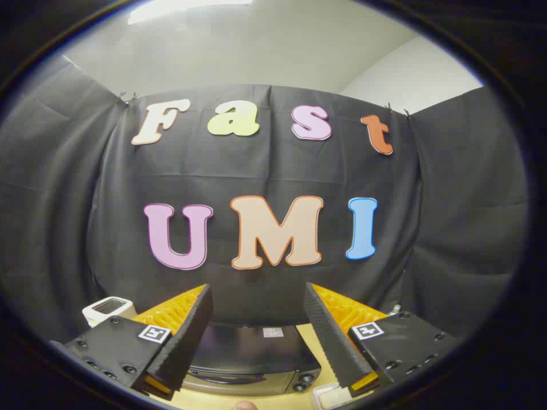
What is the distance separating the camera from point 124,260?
1.921 feet

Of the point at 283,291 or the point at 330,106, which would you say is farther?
the point at 330,106

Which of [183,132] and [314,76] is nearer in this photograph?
[183,132]

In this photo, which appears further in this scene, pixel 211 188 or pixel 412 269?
pixel 412 269

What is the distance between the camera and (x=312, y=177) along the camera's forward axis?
763mm

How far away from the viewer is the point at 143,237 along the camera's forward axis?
2.030 feet

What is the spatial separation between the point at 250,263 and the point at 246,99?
2.846 ft

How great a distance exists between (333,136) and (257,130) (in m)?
0.362

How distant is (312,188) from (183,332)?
737 mm

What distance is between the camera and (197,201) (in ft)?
2.211

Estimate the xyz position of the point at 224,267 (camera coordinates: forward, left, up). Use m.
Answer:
(0.655, 0.185, -0.274)

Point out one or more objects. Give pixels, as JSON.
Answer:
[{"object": "toaster oven", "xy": [251, 359]}, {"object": "food", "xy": [245, 405]}, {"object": "wooden table", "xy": [313, 341]}]

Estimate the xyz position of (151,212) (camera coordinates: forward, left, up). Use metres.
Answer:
(0.636, 0.486, -0.028)

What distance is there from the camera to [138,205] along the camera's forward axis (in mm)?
633

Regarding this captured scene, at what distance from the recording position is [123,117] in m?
0.674

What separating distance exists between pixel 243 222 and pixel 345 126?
74.3 cm

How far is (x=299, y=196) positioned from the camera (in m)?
0.740

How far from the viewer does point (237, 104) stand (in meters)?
0.774
